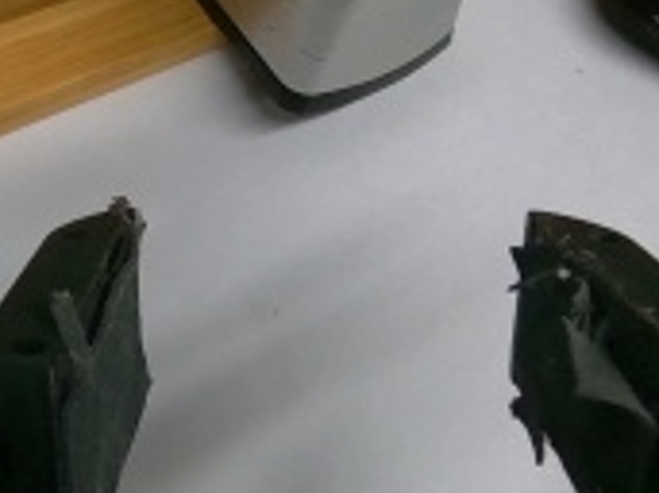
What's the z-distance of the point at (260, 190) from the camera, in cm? Maybe 18.6 cm.
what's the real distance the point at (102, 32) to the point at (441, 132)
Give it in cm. Straight line: 8.4 cm.
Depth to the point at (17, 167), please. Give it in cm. Around 17.2 cm.
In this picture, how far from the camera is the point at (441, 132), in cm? I'd say 20.6 cm.
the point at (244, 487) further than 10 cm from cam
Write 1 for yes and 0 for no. 1
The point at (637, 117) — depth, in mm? That's 226 mm.
